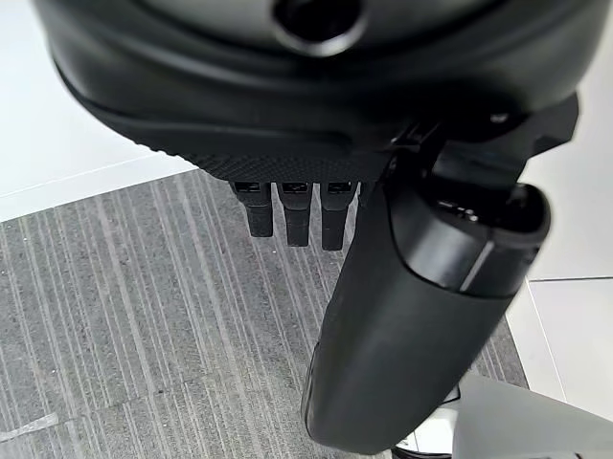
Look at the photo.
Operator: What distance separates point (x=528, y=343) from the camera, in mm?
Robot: 585 mm or so.
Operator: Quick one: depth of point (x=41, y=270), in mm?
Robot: That's 558 mm.
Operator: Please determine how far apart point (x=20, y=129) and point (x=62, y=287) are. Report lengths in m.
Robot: 0.32 m
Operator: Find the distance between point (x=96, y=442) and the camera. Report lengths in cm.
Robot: Roughly 54 cm from the viewpoint.
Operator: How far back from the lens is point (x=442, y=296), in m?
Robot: Somewhere near 0.06 m.
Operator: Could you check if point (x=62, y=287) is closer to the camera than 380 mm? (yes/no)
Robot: No.
